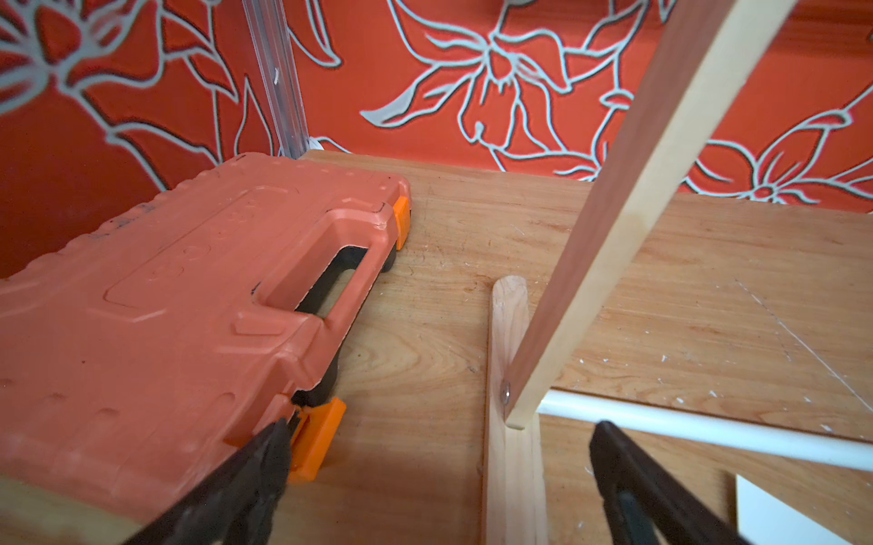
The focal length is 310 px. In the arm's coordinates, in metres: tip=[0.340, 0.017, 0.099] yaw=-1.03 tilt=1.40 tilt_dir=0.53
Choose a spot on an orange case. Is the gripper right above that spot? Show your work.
Orange case: at (159, 347)
Spot straight below the gripper: (433, 528)
Gap right in the picture ≈ -0.136 m
Gap up in the picture ≈ 0.050 m
Picture right, in the arm's axes = (cos(yaw), sin(yaw)) = (cos(-1.03), sin(-1.03)) = (0.515, -0.857)
Picture up, in the arm's axes = (-sin(yaw), cos(yaw)) = (0.857, 0.515)
Move = gap right × picture right + gap up × picture up = -0.136 × (0.515, -0.857) + 0.050 × (0.857, 0.515) = (-0.027, 0.142) m
Goal = tip + move = (0.340, 0.017) + (-0.027, 0.142) = (0.313, 0.159) m
Distance to move = √((-0.027)² + 0.142²) = 0.145 m
Lined up (within 0.02 m)? 0.145 ≥ 0.02, so no
